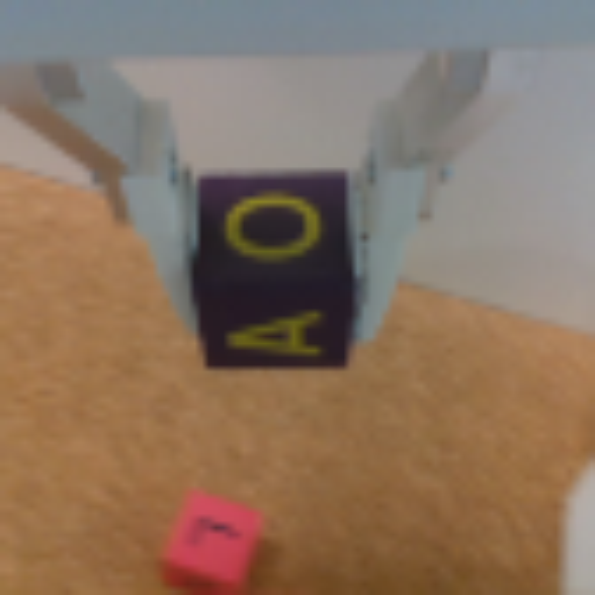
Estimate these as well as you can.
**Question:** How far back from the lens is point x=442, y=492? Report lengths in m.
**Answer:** roughly 0.394 m

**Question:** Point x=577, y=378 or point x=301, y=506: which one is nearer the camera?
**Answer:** point x=301, y=506

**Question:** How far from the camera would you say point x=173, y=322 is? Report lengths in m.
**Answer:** roughly 0.424 m

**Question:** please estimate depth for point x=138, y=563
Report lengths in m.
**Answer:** roughly 0.347 m

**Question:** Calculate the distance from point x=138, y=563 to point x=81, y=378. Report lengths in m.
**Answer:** roughly 0.100 m

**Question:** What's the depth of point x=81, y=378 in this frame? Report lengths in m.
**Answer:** roughly 0.392 m

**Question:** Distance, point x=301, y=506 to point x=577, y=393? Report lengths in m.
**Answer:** roughly 0.186 m

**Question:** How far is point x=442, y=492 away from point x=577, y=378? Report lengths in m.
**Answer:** roughly 0.122 m

